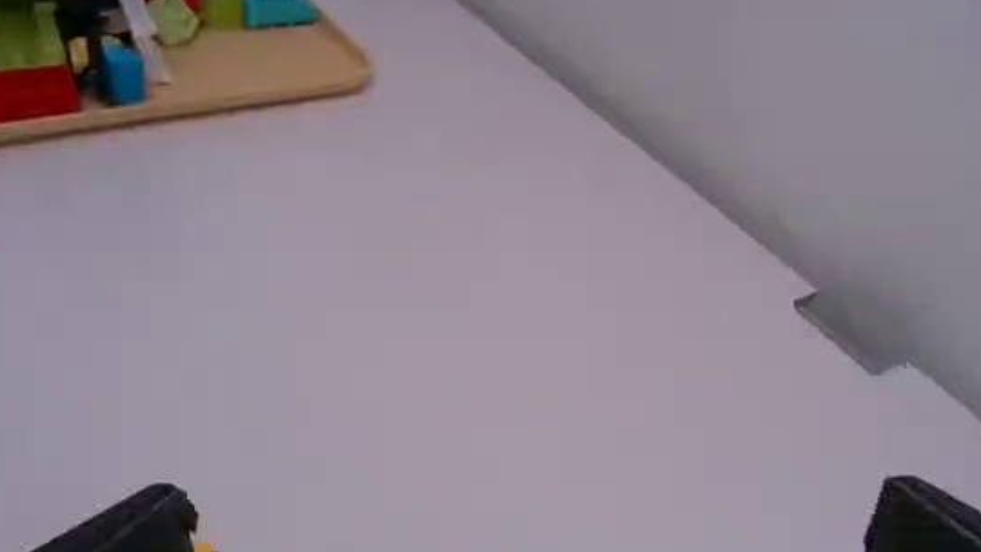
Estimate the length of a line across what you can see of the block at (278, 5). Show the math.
Actual size ≈ 5.6 cm
Opposite edges: (246, 8), (313, 3)
Size in pixels = √((313 − 246)² + (8 − 3)²) = 67 px
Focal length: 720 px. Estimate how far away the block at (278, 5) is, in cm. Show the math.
Distance from the camera = focal length × actual size / size in pixels = 720 × 5.6 / 67 = 60.2 cm
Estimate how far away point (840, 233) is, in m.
0.460
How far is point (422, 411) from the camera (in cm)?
33.2
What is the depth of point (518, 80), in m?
0.616
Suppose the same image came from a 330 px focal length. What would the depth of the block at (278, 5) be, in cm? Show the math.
Distance from the camera = focal length × actual size / size in pixels = 330 × 5.6 / 67 = 27.6 cm
